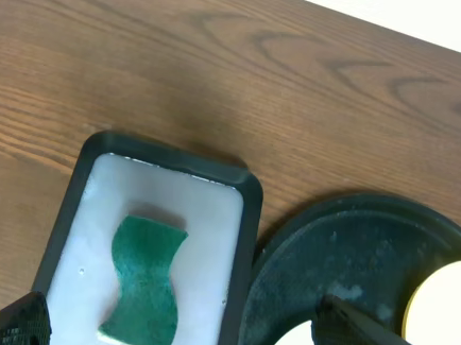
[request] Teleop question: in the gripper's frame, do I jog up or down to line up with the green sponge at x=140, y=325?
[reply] down
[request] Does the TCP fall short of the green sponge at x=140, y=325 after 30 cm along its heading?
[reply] no
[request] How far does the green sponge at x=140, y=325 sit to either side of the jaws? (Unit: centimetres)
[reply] left 3.6 cm
